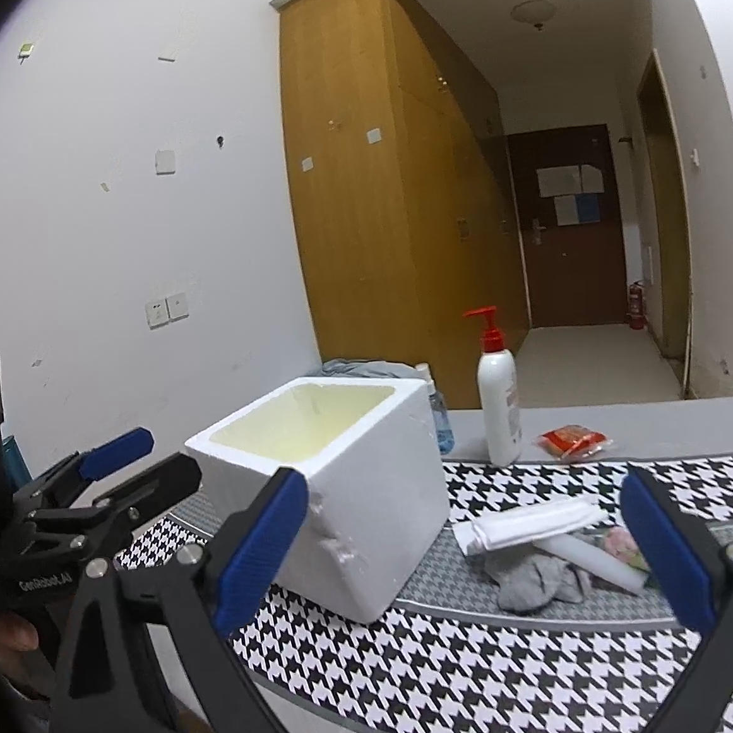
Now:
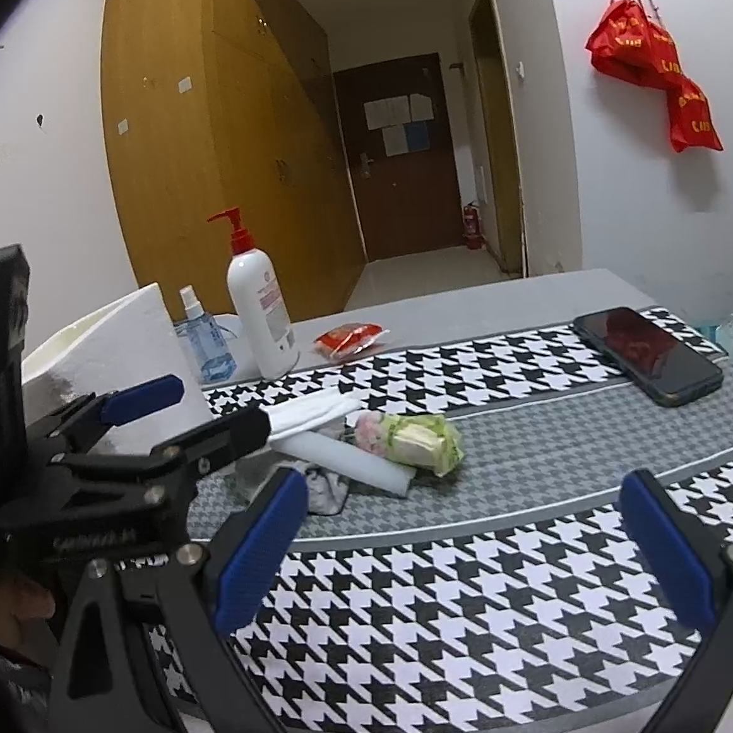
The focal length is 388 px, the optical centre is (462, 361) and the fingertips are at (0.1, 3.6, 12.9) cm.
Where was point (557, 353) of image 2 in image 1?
out of view
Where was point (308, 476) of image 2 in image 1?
[561, 571]
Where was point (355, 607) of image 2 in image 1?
[595, 676]
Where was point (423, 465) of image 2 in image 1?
[653, 571]
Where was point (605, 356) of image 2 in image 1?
out of view
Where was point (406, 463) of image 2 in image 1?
[643, 569]
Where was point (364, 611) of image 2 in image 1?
[602, 679]
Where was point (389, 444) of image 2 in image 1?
[636, 554]
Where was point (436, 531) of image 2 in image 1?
[659, 623]
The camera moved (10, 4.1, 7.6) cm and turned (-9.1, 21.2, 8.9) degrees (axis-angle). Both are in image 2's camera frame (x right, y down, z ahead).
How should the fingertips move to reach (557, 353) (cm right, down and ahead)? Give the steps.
In image 1: out of view, so can't triangulate
Depth by eye ~ 37.4 cm
Right of the camera ~ 9.3 cm
Down from the camera ~ -0.7 cm
Offset = (right, down, depth) - fingertips = (9.3, -0.7, 37.4) - (0.1, 3.6, 12.9) = (9.2, -4.3, 24.5) cm
Between the fingers? no
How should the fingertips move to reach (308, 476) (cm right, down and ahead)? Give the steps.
In image 1: (561, 571)
Lens distortion: too large to triangulate
Depth by eye ~ 24.6 cm
Right of the camera ~ -10.7 cm
Down from the camera ~ 8.1 cm
Offset = (right, down, depth) - fingertips = (-10.7, 8.1, 24.6) - (0.1, 3.6, 12.9) = (-10.8, 4.5, 11.7) cm
Between the fingers? no
